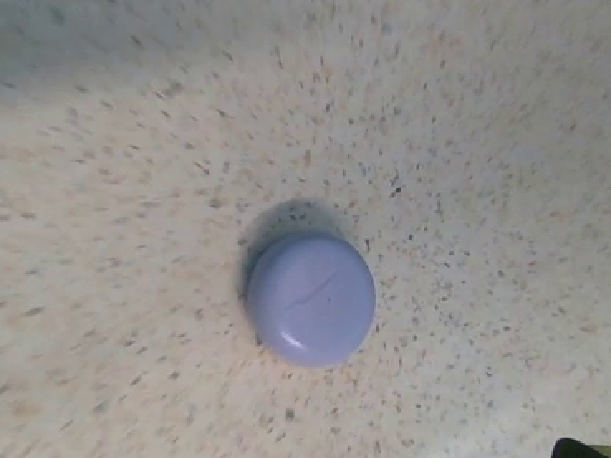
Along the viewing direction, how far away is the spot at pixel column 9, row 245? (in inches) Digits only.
7.8

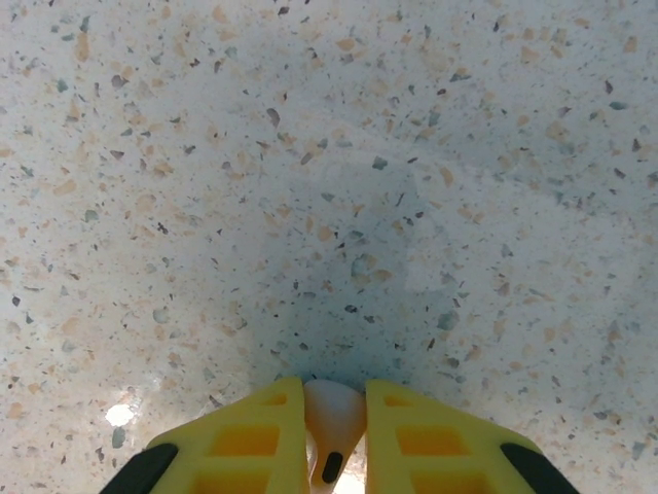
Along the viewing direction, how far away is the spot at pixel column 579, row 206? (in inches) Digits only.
3.5

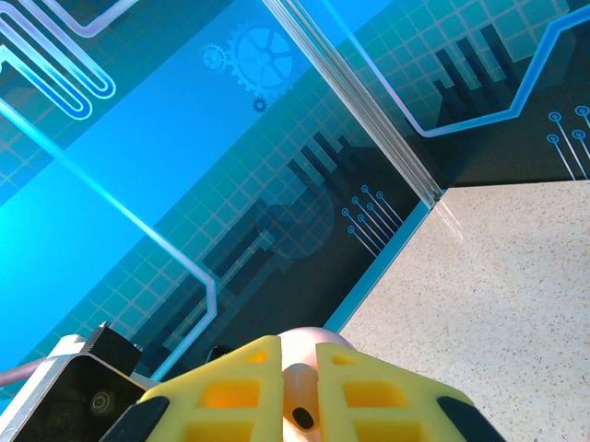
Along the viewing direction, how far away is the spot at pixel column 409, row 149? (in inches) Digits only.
33.0

